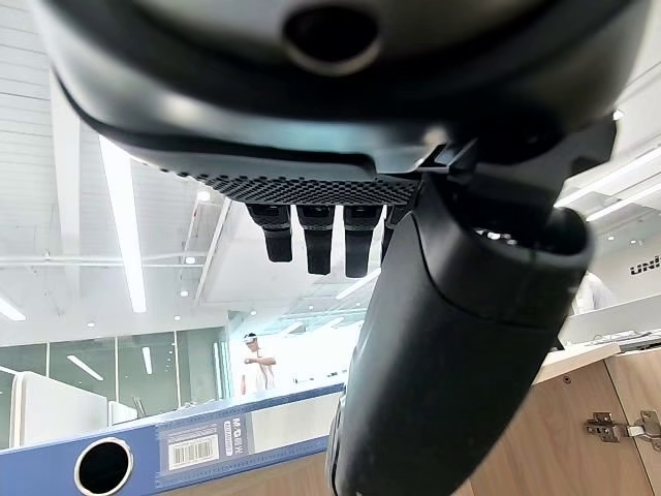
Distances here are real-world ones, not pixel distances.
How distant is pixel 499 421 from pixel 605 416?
25.55 inches

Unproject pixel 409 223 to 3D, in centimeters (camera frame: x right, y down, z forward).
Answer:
(1.4, -0.8, 6.7)

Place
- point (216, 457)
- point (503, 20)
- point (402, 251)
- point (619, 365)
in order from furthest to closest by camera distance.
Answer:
point (619, 365) → point (216, 457) → point (402, 251) → point (503, 20)

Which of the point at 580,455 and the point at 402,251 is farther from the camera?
the point at 580,455

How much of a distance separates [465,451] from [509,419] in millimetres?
12

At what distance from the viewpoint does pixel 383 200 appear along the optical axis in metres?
0.087

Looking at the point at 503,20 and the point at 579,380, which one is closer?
the point at 503,20

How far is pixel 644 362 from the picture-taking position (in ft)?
1.584

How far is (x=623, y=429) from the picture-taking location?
502 millimetres

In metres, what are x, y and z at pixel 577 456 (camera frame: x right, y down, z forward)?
(0.412, 0.347, 0.556)

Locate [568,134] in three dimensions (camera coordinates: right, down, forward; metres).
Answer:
(0.037, -0.021, 0.052)

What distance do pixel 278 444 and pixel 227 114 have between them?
28.3 cm

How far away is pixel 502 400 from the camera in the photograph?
0.063 m

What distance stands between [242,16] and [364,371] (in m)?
0.073

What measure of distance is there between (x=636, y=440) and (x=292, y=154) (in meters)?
0.701

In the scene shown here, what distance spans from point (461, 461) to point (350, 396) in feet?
0.097

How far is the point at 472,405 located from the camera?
62mm

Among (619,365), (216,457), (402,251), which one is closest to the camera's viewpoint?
(402,251)

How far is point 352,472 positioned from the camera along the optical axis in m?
0.081

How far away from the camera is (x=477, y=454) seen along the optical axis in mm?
69

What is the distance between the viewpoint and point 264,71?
4.8cm

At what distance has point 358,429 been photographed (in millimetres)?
79

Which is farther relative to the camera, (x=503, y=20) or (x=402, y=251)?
(x=402, y=251)
